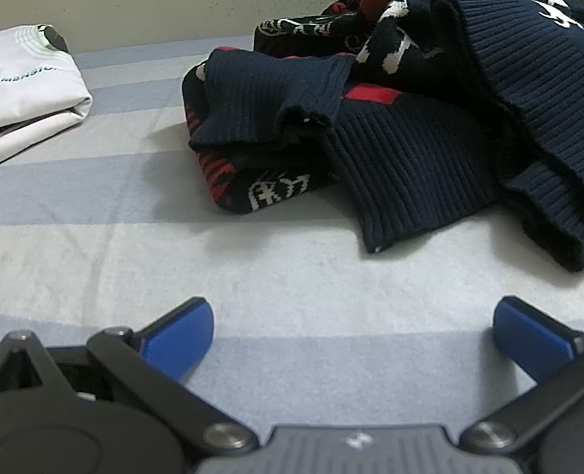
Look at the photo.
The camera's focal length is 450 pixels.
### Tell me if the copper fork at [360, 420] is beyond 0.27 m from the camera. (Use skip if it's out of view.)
skip

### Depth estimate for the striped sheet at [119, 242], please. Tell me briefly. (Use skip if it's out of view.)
0.215 m.

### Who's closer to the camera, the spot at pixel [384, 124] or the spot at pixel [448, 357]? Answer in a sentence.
The spot at pixel [448, 357] is closer to the camera.

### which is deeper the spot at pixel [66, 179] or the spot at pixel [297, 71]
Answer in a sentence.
The spot at pixel [66, 179] lies farther out.

